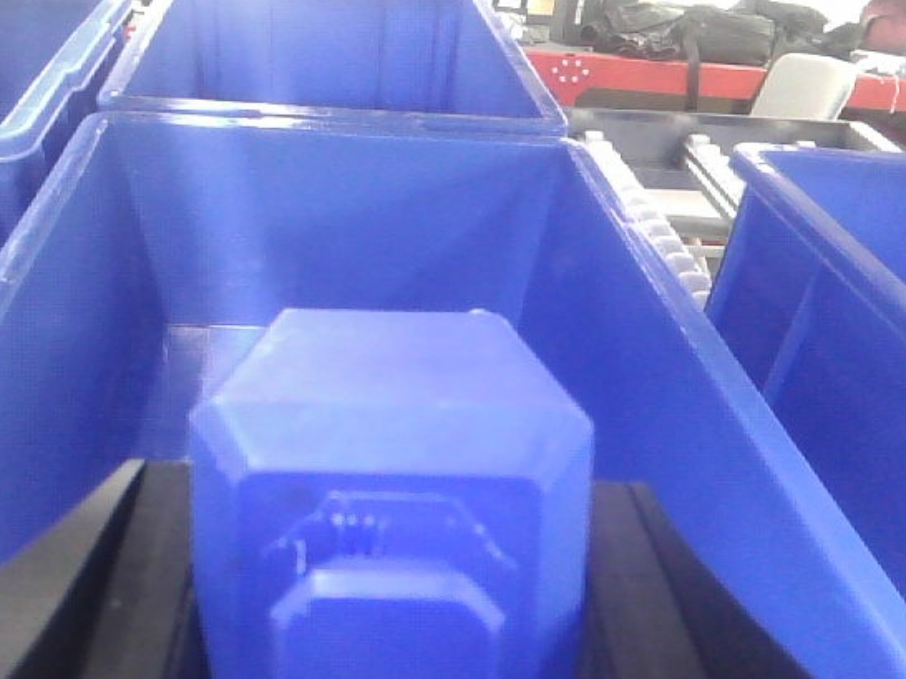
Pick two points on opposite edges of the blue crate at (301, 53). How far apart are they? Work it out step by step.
Physical span ≈ 33.2 cm
Endpoints: (130, 45), (528, 64)
Span in the image = sqrt((528 - 130)^2 + (64 - 45)^2) = 398 px
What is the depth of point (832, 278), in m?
0.487
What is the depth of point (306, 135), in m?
0.570
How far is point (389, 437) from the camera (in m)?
0.081
